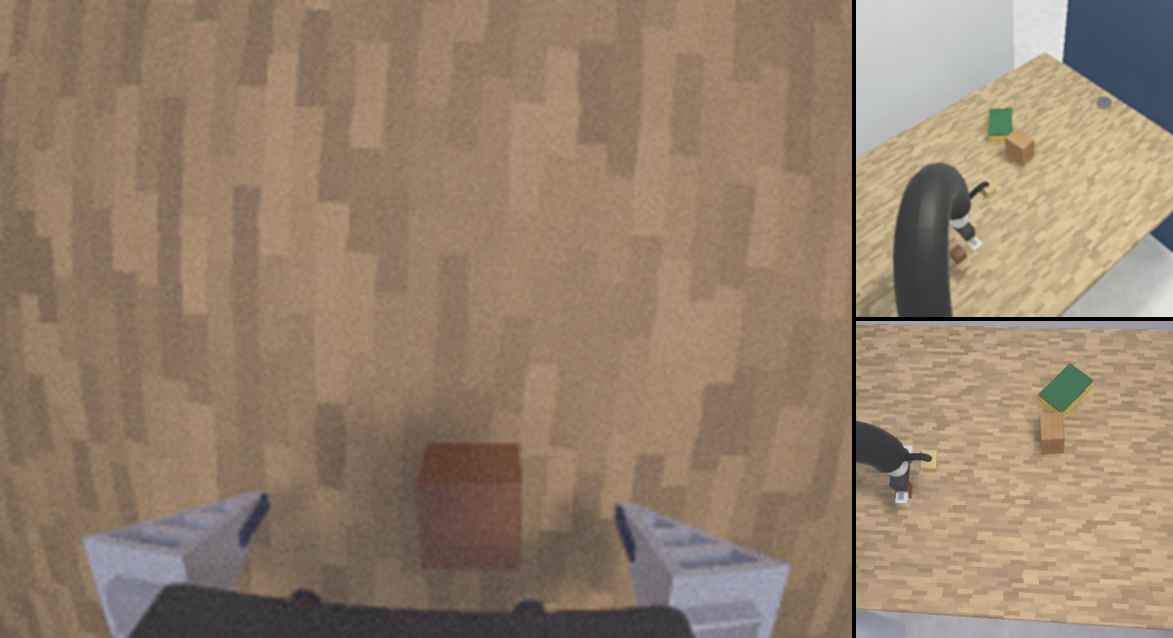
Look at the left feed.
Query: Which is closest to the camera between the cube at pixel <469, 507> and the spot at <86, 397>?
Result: the cube at pixel <469, 507>
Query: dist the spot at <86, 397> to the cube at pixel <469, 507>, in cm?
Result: around 14.9 centimetres
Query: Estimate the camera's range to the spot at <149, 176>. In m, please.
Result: around 0.199 metres
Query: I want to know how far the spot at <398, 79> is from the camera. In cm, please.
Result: around 18.2 centimetres
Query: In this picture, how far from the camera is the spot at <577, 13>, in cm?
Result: around 17.1 centimetres
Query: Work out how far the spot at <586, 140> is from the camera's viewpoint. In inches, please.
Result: around 7.0 inches
